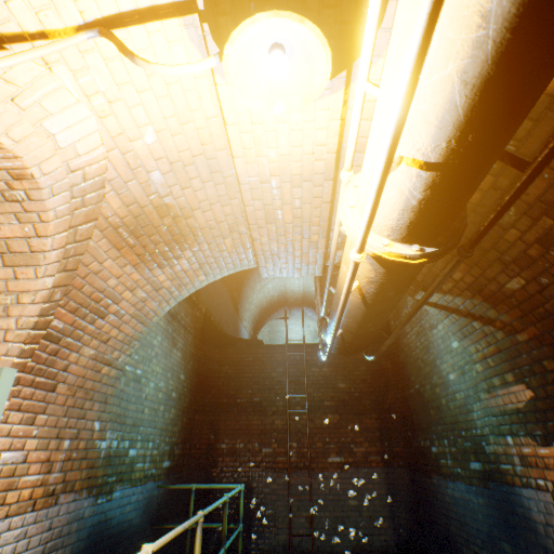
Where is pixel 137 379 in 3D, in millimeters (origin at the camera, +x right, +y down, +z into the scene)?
(-2029, 1474, 5170)

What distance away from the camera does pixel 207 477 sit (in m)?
7.58

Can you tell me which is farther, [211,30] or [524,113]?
[211,30]

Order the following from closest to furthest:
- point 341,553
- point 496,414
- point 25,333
point 25,333, point 496,414, point 341,553

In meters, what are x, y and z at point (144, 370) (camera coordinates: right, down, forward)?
(-2.02, 1.41, 5.39)

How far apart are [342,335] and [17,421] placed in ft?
9.05

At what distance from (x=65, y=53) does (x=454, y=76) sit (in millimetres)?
1941

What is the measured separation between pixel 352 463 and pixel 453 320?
5092 millimetres

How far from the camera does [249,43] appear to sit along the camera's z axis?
1501 mm

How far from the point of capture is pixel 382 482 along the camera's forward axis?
7.42 metres

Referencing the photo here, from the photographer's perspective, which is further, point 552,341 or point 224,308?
point 224,308

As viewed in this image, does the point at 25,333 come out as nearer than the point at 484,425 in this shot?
Yes

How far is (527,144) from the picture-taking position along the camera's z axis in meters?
2.03

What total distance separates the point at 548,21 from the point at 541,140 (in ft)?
5.20

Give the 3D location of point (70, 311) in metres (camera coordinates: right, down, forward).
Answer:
(-1.80, 0.29, 3.06)

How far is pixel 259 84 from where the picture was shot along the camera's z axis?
1670 millimetres

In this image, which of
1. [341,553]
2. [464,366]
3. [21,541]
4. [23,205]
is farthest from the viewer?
[341,553]

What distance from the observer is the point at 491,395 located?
153 inches

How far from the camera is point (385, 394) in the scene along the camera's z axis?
8.01m

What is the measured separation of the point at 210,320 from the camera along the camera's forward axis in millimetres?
9114

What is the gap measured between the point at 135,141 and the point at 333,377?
7.24 m

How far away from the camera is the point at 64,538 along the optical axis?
140 inches

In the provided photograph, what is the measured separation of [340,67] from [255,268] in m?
12.6
